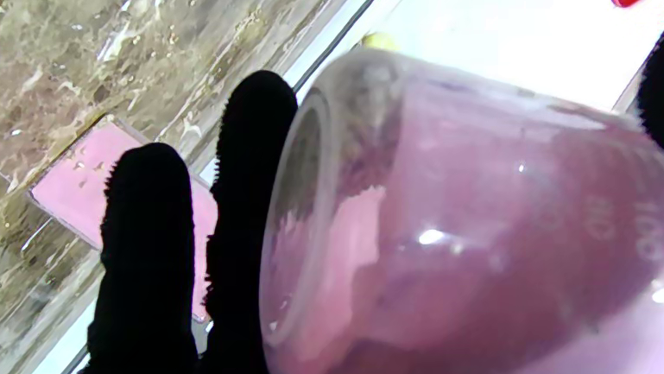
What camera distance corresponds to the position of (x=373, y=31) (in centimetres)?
57.4

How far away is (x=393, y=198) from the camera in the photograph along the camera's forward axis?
0.225 ft

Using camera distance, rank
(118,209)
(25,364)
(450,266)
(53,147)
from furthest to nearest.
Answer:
(25,364) → (53,147) → (118,209) → (450,266)

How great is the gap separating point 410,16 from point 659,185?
544 millimetres

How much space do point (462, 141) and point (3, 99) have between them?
0.568ft

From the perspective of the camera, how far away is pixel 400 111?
0.071 metres

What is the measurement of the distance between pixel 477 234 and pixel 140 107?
9.94 inches

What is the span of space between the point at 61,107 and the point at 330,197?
18.3 cm

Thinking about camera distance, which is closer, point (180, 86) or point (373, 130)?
point (373, 130)

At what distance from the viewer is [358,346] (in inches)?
2.87

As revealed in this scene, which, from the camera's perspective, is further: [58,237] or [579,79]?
[579,79]

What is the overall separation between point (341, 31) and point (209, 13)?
32.6cm

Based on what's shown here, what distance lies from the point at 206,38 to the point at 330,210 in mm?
252

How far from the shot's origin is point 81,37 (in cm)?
19.0

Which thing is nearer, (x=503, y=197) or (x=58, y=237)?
(x=503, y=197)

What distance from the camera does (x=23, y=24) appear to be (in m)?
0.160

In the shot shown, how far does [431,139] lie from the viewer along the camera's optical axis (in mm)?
70

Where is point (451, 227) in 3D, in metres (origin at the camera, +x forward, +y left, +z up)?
(0.069, -0.018, -0.006)

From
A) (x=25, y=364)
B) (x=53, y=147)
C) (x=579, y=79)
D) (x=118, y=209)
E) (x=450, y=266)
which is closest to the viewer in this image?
(x=450, y=266)

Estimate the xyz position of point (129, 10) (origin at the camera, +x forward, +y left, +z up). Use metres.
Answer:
(0.206, 0.085, 0.075)

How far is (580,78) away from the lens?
54.7cm

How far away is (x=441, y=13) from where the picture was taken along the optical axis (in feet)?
1.878

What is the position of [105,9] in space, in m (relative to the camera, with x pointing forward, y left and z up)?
(0.190, 0.088, 0.069)
